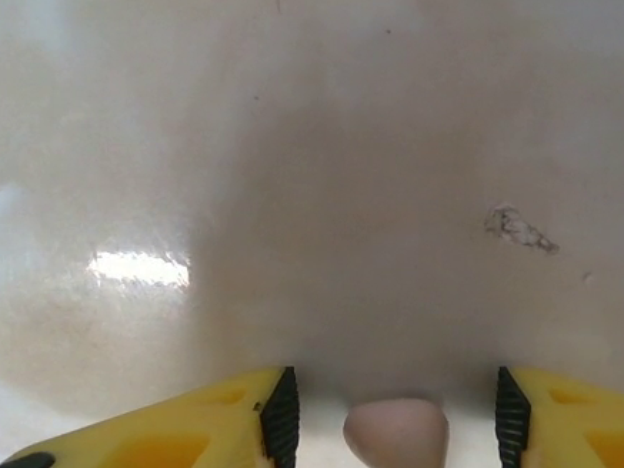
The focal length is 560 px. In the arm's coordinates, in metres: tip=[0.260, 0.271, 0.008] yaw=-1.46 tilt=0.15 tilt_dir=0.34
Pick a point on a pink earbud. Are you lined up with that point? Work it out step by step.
Pink earbud: at (396, 441)
Spot straight below the gripper: (399, 394)
Offset right in the picture ≈ 0.000 m
Offset up in the picture ≈ -0.003 m
Picture right, in the arm's axes = (cos(yaw), sin(yaw)) = (cos(-1.46), sin(-1.46)) = (0.111, -0.994)
Picture up, in the arm's axes = (-sin(yaw), cos(yaw)) = (0.994, 0.111)
Move = offset right · picture right + offset up · picture up = 0.000 · (0.111, -0.994) + (-0.003) · (0.994, 0.111) = (-0.003, 0.000) m
New position = tip + move = (0.260, 0.271) + (-0.003, 0.000) = (0.257, 0.271) m
Length of the move = √((-0.003)² + 0.000²) = 0.003 m
Lined up (within 0.02 m)? 0.003 < 0.02, so yes
